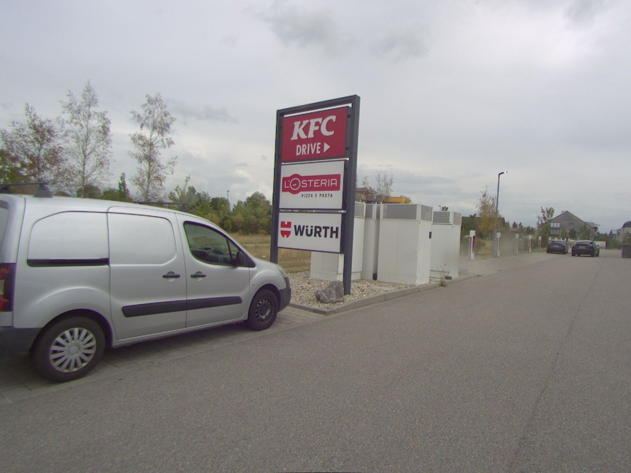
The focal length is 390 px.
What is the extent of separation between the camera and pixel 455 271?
1464 cm

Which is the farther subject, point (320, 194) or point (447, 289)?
point (447, 289)

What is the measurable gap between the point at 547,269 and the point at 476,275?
222 inches

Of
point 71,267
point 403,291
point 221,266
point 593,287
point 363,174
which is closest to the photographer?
point 71,267

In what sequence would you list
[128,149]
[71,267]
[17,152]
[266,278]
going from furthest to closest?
[128,149], [17,152], [266,278], [71,267]

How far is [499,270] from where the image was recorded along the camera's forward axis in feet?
53.3

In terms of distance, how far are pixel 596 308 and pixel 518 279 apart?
5641 millimetres

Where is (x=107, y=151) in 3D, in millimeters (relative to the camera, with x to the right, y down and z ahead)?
(-13467, -5256, 25457)

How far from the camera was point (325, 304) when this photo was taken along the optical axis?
7.62 metres

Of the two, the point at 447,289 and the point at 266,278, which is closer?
the point at 266,278

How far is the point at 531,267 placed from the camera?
736 inches

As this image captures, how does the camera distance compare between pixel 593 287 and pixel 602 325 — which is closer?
pixel 602 325

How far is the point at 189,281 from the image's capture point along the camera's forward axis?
16.2ft

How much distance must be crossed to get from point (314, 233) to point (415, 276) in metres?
3.61

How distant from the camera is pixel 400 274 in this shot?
1114 cm

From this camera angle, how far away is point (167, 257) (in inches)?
184

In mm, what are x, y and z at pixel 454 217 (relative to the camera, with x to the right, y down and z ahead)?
(4961, -652, 13687)

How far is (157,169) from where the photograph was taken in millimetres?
24992

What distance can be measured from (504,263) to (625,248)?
25287 mm

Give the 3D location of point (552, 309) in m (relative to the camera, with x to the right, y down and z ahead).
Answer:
(4.84, 1.43, 7.82)

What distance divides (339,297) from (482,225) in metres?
63.9

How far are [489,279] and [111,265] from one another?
1202 centimetres

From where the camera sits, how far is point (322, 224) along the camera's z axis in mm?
9151
